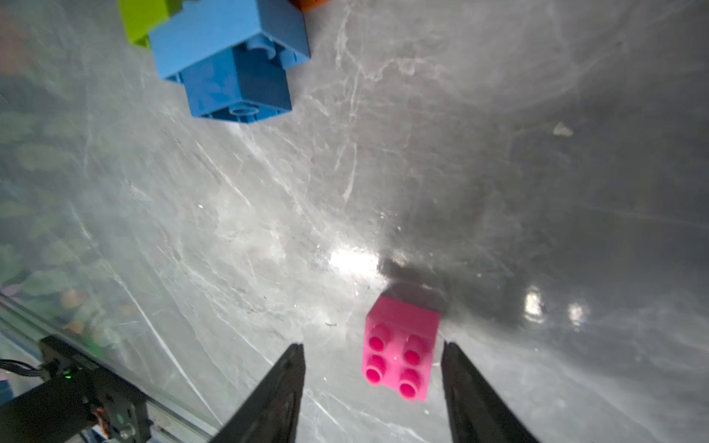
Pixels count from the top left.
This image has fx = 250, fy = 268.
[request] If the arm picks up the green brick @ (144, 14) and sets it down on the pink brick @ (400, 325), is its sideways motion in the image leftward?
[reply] no
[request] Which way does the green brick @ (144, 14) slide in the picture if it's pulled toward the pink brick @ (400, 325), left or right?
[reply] right
